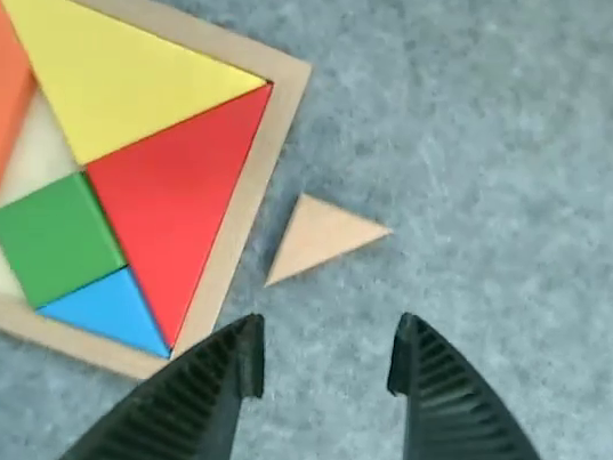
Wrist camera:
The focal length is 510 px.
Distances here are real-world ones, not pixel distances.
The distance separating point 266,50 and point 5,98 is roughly 87 mm.
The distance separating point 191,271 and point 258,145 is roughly 48 mm.
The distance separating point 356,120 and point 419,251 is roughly 52 mm.
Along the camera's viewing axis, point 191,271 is 174 mm out.
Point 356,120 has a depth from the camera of 181 mm.
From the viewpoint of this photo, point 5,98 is 167 mm away.
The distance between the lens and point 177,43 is 169 mm.
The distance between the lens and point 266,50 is 171 mm.
